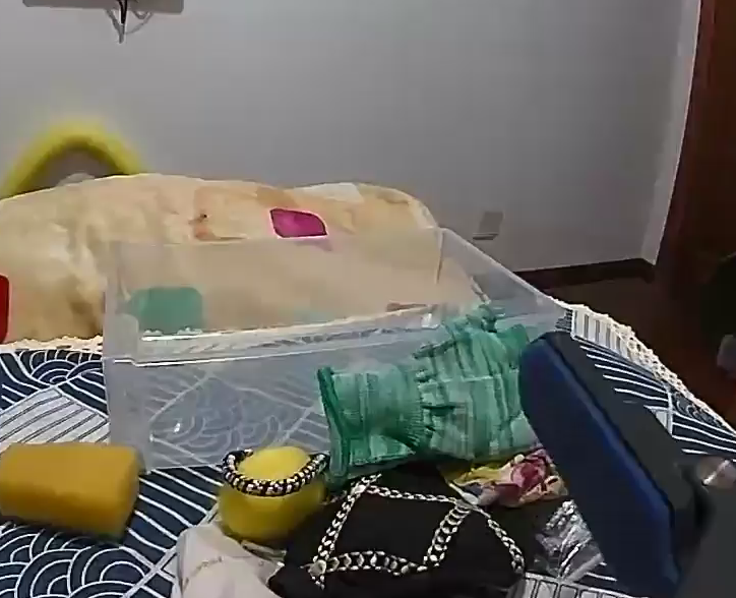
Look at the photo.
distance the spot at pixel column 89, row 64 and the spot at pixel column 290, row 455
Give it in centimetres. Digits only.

141.6

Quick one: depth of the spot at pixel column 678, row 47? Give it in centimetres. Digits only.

209.8

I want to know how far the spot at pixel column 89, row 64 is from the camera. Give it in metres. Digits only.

1.358

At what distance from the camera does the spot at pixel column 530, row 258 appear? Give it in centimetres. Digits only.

221.4

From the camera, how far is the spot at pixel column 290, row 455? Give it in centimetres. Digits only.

27.5

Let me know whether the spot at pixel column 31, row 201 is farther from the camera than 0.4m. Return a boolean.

True

